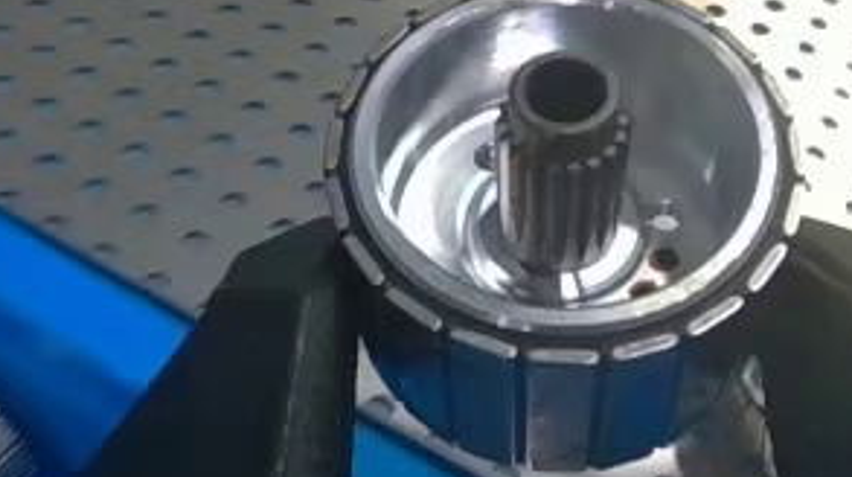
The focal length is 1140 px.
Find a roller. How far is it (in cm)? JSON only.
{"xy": [559, 213], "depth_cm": 8.8}
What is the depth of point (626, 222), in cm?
9.6
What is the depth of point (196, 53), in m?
0.321
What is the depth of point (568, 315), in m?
0.085
